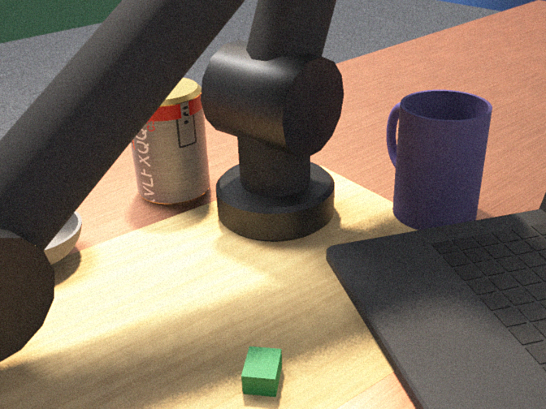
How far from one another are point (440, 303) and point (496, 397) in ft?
0.31

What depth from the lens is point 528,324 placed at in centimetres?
45.1

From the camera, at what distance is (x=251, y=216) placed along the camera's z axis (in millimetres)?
562

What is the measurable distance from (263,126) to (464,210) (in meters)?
0.20

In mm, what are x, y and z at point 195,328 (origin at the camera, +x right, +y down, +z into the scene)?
(-57, 91, 475)

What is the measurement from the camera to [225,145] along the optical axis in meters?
0.76

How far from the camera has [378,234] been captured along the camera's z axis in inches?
22.82

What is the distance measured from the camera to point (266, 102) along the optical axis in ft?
1.69

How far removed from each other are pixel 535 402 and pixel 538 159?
1.253ft

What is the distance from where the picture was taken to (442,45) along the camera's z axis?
1.10 metres

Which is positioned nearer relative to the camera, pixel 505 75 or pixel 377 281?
pixel 377 281

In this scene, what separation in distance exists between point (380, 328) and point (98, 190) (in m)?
0.35

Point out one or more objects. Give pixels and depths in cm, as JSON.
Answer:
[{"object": "can", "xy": [173, 149], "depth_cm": 60.6}, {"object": "mug", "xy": [438, 157], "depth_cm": 54.4}, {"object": "block", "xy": [262, 372], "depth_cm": 41.2}]

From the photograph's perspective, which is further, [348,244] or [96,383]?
[348,244]

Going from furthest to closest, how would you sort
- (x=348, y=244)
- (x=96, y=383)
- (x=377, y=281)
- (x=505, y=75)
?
(x=505, y=75) → (x=348, y=244) → (x=377, y=281) → (x=96, y=383)

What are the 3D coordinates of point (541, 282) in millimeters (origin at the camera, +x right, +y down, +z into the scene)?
(204, 60, 491)

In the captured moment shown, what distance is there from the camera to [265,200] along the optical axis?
1.865 ft

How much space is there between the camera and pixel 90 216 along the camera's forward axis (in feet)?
2.05
